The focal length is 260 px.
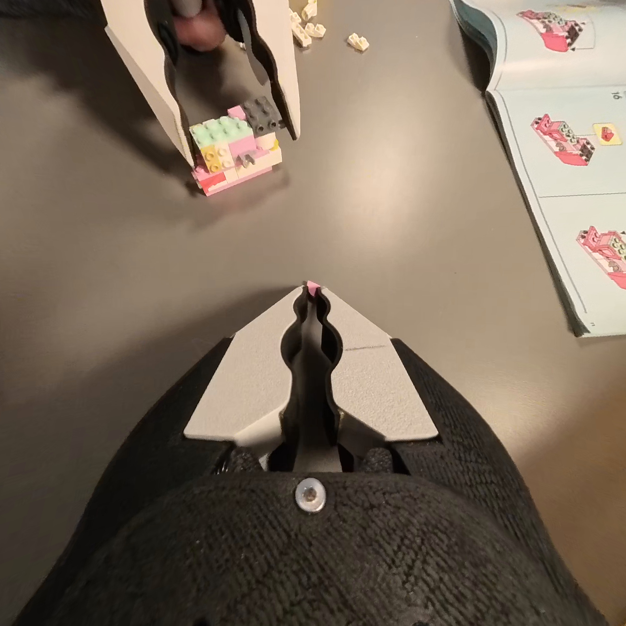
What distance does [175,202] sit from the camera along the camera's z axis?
0.172 meters

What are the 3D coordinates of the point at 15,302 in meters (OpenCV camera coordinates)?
(-0.170, -0.006, 0.150)

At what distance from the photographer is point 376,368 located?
0.083 meters

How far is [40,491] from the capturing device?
123 millimetres

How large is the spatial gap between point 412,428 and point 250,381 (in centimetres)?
4.6

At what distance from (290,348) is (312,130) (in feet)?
0.570

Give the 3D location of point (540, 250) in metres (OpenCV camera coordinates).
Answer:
(0.145, -0.039, 0.167)

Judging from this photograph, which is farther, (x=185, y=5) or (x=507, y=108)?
(x=507, y=108)

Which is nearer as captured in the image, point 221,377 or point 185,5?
point 221,377

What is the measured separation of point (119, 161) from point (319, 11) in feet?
0.723

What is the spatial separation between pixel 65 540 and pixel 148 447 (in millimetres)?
115

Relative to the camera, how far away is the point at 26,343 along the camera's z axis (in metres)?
0.143

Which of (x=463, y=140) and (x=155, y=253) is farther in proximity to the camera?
(x=463, y=140)

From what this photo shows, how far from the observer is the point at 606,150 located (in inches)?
7.46

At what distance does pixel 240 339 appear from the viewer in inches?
3.79

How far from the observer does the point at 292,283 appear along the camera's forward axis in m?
0.157

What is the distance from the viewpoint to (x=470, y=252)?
0.165 m

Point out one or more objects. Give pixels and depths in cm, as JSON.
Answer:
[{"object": "open instruction booklet", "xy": [558, 169], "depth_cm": 18.4}]
